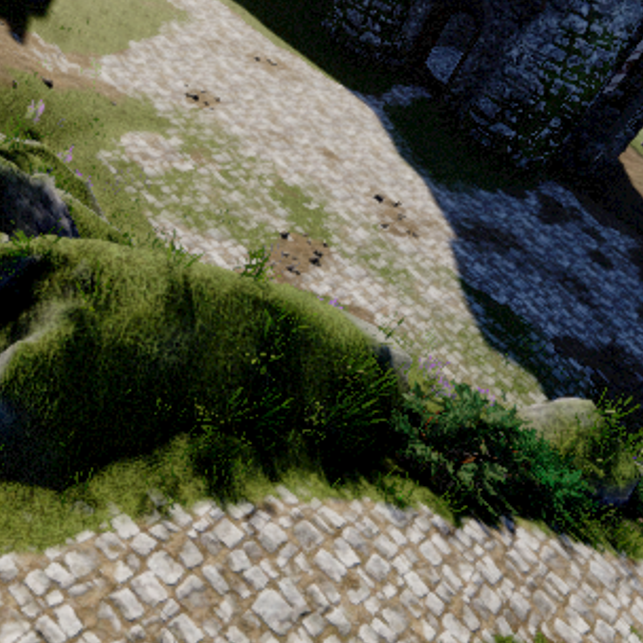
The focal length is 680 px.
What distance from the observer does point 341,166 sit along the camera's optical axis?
23.9 meters

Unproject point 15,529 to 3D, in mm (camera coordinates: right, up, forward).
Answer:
(-3481, -2373, 7004)

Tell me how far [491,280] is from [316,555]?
602 inches

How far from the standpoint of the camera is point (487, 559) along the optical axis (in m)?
10.1

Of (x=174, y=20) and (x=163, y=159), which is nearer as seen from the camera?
(x=163, y=159)

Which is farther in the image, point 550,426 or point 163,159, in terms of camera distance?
point 163,159

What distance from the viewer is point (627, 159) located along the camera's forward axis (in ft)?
128

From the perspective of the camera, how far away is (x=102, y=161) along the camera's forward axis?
719 inches

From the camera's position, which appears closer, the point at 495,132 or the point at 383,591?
the point at 383,591

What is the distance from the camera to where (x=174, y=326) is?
30.1 feet

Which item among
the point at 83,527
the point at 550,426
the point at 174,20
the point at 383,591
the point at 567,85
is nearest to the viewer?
the point at 83,527

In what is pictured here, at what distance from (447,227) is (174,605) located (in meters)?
18.6

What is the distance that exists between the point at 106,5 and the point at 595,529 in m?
24.1

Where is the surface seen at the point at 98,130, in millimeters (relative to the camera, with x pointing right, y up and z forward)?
(-6410, 5365, 19248)

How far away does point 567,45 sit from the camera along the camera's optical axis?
29169mm

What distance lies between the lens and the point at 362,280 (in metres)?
19.3

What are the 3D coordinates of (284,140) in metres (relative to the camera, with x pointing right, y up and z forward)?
(-1.44, 5.81, 23.57)

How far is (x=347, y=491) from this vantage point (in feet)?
31.9

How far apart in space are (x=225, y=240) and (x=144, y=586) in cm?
1205

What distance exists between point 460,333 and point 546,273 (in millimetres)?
6592

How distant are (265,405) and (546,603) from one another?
5.00 m

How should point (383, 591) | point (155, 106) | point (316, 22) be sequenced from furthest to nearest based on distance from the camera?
1. point (316, 22)
2. point (155, 106)
3. point (383, 591)

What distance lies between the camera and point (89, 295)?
8869 millimetres
